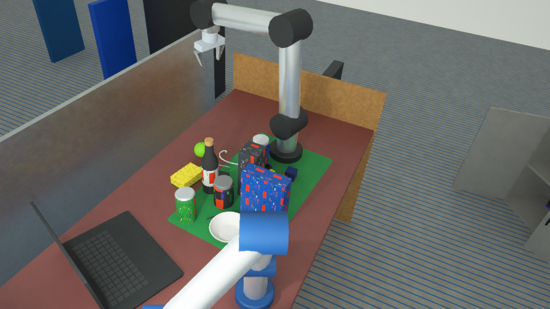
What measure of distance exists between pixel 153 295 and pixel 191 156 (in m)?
0.639

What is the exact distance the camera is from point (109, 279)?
3.731 feet

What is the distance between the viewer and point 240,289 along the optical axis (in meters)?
1.119

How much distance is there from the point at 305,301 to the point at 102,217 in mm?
1032

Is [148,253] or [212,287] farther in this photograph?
[148,253]

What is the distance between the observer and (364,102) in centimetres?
180.8

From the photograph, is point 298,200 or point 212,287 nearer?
point 212,287

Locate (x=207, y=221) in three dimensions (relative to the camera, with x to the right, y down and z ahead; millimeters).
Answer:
(-232, 230, 1354)

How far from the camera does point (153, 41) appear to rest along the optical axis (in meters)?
2.520

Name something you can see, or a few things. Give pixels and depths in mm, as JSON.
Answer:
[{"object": "cube", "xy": [291, 173], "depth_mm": 1523}, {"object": "sponge", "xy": [186, 176], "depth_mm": 1464}, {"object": "jar", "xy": [223, 192], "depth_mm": 1344}, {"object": "bottle", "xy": [209, 166], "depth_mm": 1370}]

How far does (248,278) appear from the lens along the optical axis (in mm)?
1046

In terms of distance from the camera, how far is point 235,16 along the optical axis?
1440mm

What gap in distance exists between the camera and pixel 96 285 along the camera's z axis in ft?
3.679

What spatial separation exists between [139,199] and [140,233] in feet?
0.568

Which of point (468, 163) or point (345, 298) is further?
point (468, 163)

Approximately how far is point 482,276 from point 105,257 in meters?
1.853

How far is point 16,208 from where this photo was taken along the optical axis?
1241mm

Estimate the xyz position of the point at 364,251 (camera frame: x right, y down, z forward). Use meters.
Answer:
(0.490, 0.526, 2.131)
